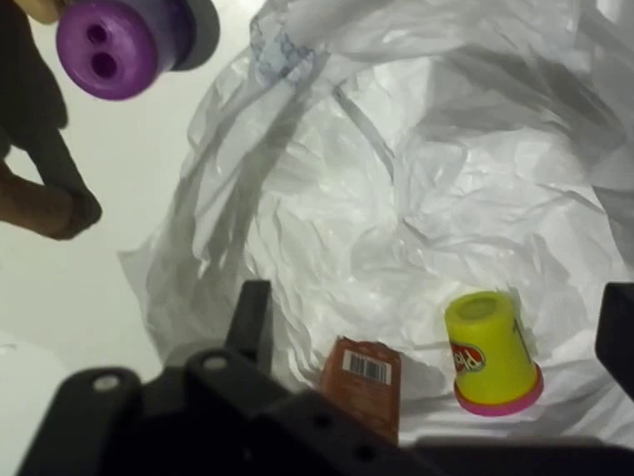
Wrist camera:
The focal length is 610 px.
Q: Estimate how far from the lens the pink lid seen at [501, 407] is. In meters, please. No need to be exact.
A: 0.34 m.
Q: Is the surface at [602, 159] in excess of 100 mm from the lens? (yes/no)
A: Yes.
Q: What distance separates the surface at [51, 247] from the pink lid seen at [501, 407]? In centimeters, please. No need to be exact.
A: 29 cm.
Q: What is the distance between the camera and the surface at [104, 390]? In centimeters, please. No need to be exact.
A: 11 cm.
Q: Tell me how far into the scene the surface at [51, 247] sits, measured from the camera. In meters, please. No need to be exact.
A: 0.39 m.
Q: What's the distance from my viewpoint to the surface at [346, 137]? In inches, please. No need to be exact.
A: 12 in.
